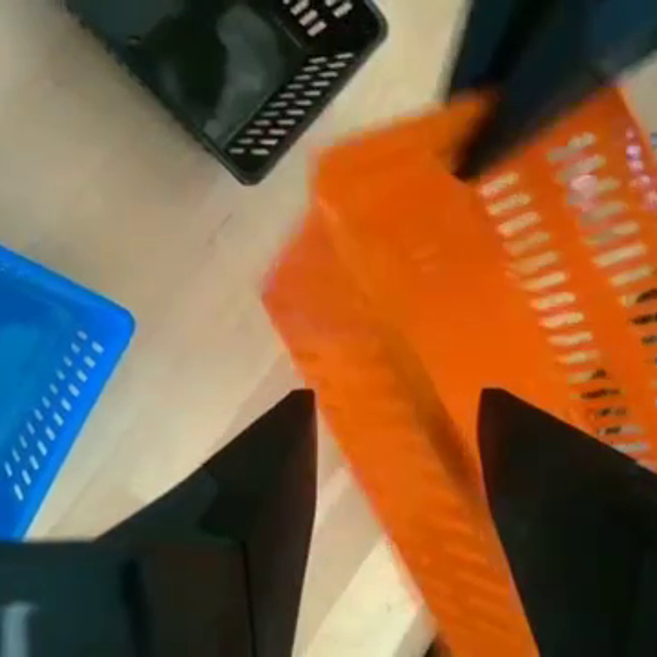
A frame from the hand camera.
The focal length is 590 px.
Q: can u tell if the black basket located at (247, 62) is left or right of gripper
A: Left
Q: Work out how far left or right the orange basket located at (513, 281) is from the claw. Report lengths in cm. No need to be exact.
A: Right by 5 centimetres
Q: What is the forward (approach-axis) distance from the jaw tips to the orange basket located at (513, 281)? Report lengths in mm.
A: 86 millimetres
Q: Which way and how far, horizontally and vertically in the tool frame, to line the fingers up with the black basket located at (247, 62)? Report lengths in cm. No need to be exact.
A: Left by 6 centimetres; up by 8 centimetres
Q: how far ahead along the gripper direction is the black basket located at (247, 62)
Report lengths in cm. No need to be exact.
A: 25 centimetres
